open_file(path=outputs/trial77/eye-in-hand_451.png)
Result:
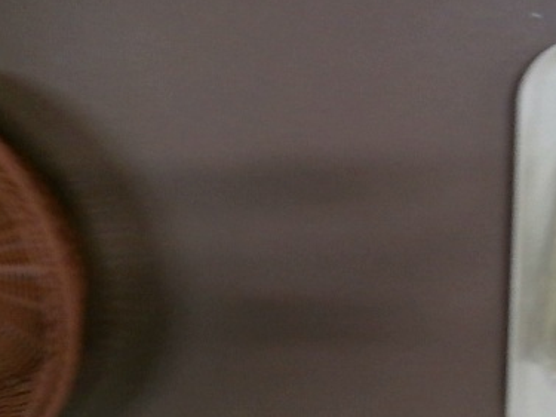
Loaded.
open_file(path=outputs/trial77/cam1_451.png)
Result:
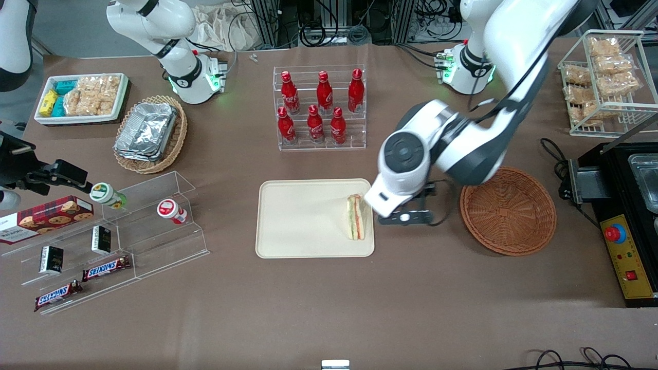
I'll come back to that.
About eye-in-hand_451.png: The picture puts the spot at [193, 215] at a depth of 40.7 cm.
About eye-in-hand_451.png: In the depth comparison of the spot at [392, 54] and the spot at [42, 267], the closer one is the spot at [392, 54].
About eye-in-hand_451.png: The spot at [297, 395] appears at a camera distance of 41.1 cm.
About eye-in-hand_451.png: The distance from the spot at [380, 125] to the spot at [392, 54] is 4.2 cm.
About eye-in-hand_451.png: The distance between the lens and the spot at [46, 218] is 37.6 cm.
